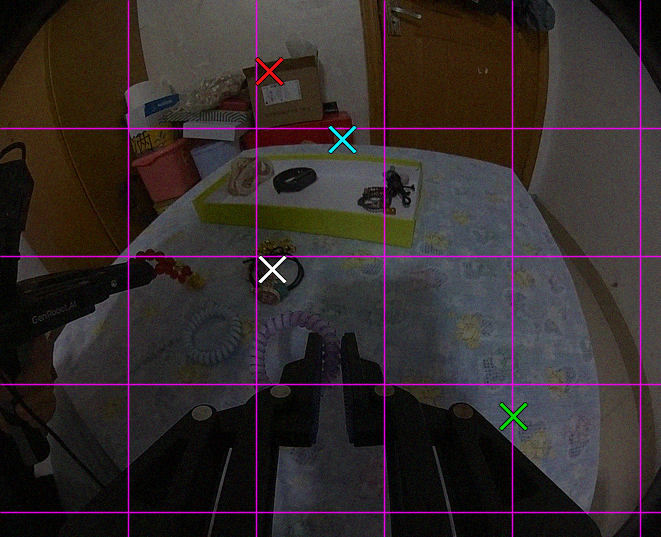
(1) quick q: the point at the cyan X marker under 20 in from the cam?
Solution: Nope.
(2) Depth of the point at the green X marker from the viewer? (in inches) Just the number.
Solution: 4.6
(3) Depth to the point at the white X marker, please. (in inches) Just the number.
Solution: 9.2
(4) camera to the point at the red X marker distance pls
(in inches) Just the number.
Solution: 24.5
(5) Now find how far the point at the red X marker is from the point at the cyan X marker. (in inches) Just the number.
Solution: 14.5
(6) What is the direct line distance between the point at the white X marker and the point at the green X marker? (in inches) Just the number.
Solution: 9.2
